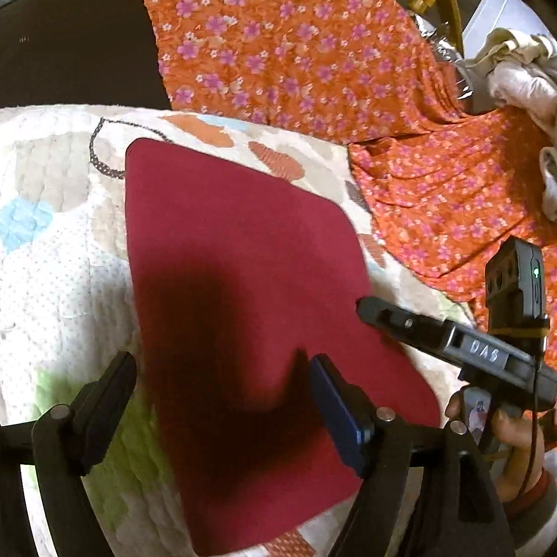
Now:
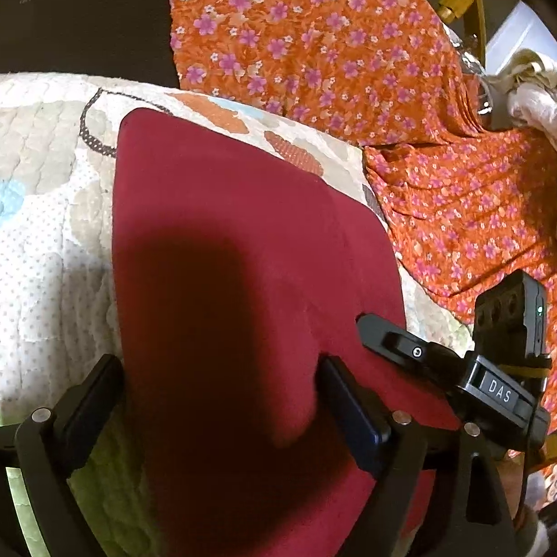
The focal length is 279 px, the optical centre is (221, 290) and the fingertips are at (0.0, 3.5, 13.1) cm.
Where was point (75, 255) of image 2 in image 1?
[97, 255]
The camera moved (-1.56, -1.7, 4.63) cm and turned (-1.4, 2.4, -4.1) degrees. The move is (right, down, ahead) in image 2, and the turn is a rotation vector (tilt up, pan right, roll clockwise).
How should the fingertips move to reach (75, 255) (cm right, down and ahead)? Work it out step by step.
In image 1: (97, 255)
Lens distortion: large, but it mostly cancels out here
Corrected for the turn = (97, 255) rotated by (1.4, -2.4, 4.1) degrees = (85, 238)
Disparity in y = 238 - 255 = -17 px
Pixels from centre = 238 - 290 = -52 px
Depth = (focal length * move down - pixels from centre * move ahead) / disparity = (279 * (-1.7) - (-52) * 4.63) / (-17) = (-474.3 - (-240.76)) / (-17) = -233.54 / (-17) = 13.7 cm
Right of the camera ~ -8.0 cm
Down from the camera ~ -1.9 cm
Offset = (right, down, depth) - fingertips = (-8.0, -1.9, 13.7) - (0.0, 3.5, 13.1) = (-8.0, -5.4, 0.6) cm
Is that point where the fingertips would close? no
